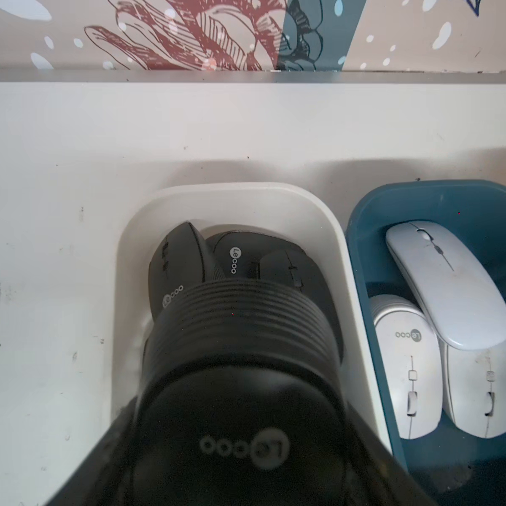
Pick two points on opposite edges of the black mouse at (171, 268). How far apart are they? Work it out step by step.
Real size ≈ 5.4 cm
Edges: (148, 283), (208, 246)
Apparent size = √((208 - 148)² + (283 - 246)²) = 70 px
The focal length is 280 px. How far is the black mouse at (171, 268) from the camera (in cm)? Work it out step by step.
Distance = focal length × real size / apparent size = 280 × 5.4 / 70 = 21.6 cm
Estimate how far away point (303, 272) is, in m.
0.21
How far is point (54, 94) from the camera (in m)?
0.31
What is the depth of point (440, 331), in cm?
20.8
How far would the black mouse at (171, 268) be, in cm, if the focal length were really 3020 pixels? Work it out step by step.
Distance = focal length × real size / apparent size = 3020 × 5.4 / 70 = 233.0 cm
